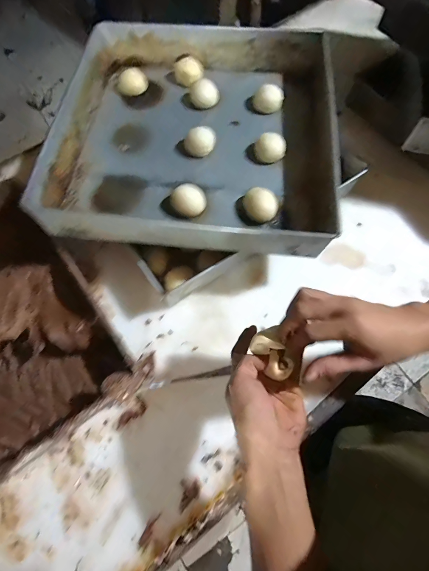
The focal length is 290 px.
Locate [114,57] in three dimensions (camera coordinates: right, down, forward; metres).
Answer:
(-0.193, -0.440, 0.555)

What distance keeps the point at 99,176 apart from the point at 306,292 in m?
0.385

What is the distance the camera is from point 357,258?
503 millimetres

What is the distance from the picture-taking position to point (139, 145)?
0.510 meters

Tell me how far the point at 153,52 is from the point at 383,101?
453 mm

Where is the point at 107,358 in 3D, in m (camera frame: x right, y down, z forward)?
(-0.165, 0.114, 0.443)

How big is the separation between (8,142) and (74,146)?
6.319 feet

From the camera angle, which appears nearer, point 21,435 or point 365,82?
point 21,435

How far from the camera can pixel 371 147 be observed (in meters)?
0.587

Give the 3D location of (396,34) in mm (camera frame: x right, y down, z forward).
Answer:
(311, -429, 492)

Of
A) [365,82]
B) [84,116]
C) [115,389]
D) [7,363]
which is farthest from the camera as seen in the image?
[365,82]

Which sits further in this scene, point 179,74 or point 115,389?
point 179,74

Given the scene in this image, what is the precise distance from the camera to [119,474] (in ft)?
1.247

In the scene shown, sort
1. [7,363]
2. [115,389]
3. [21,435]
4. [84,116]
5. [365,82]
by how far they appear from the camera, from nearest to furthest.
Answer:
[115,389] → [21,435] → [7,363] → [84,116] → [365,82]

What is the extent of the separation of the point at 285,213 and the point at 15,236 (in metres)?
0.484

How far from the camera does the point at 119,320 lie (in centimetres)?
46.2

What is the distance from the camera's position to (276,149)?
47.4 centimetres

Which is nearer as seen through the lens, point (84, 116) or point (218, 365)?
point (218, 365)

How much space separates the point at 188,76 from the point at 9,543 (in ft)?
2.485

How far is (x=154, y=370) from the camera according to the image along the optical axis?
0.433 m

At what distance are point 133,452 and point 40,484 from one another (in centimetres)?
12.5

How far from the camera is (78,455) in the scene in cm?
39.2

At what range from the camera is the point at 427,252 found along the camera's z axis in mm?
502
